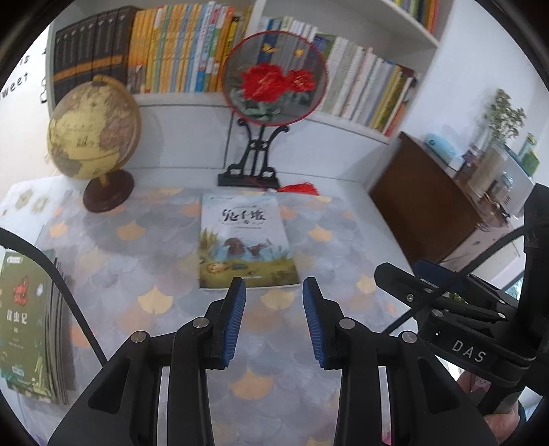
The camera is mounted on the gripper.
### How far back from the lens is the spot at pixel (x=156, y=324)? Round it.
~24 centimetres.

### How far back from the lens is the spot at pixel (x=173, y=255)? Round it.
~32 centimetres.

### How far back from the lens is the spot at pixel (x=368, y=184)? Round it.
~68 centimetres.

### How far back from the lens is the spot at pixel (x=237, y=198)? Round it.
~45 centimetres.

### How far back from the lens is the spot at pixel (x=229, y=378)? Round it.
~22 centimetres.

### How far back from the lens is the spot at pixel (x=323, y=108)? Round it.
~49 centimetres.

